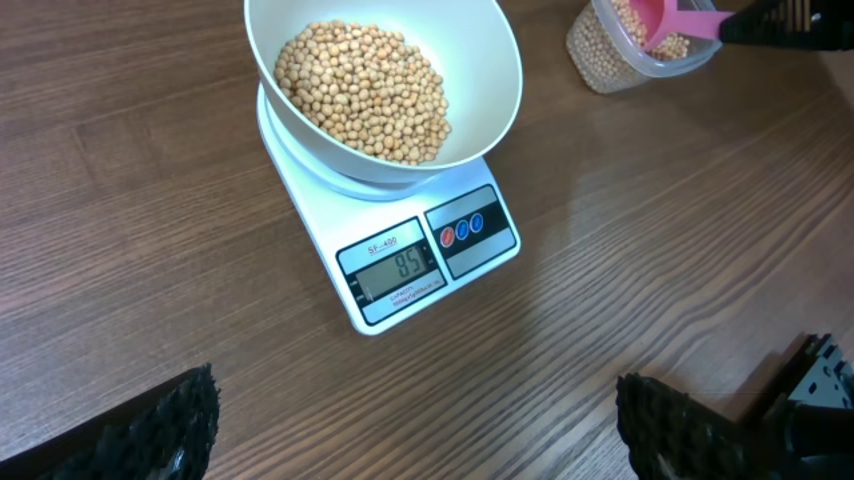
Fingertips to the white scale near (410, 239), what's the distance?
[a] 10.0 centimetres
[b] 21.6 centimetres
[c] 4.7 centimetres
[b] 21.6 centimetres
Up-down offset from the TCP line to the white bowl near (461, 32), per the wrist camera?
[a] down 7.0 centimetres
[b] up 7.0 centimetres
[b] up 7.0 centimetres
Report the depth value at the pink scoop.
[a] 24.7 centimetres
[b] 57.0 centimetres
[c] 37.5 centimetres
[c] 37.5 centimetres
